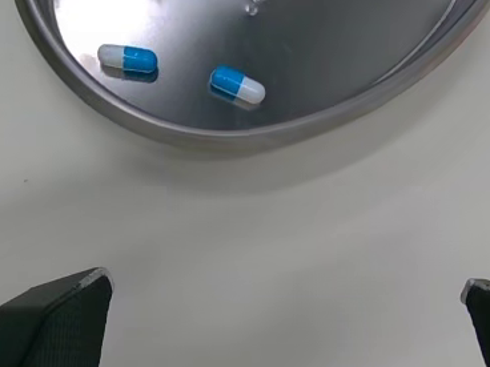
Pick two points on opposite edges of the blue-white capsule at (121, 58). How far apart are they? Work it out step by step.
Actual size ≈ 2.0 cm
Opposite edges: (99, 56), (158, 62)
Size in the image = √((158 - 99)² + (62 - 56)²) = 59 px
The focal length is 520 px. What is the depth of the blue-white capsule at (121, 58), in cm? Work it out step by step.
Distance = focal length × actual size / size in the image = 520 × 2.0 / 59 = 17.6 cm
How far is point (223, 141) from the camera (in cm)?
16.9
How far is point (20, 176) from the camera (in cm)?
16.7
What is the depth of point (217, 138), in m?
0.168
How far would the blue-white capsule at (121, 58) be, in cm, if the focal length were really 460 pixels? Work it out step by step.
Distance = focal length × actual size / size in the image = 460 × 2.0 / 59 = 15.6 cm
